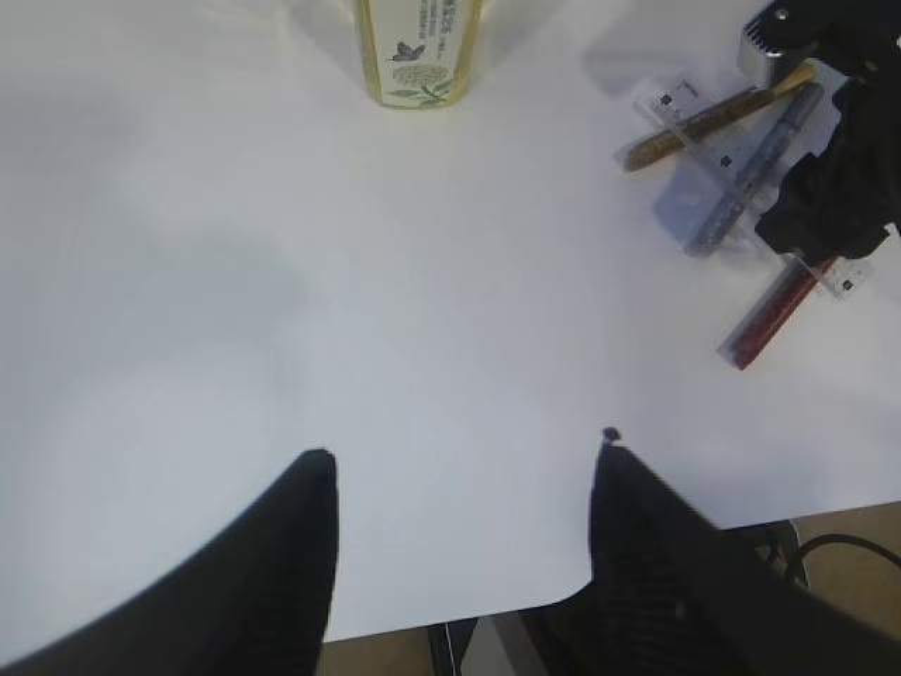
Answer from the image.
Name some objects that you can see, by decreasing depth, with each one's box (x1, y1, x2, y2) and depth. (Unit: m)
- clear plastic ruler: [635, 79, 873, 300], 0.420 m
- pale yellow bottle: [356, 0, 481, 110], 0.338 m

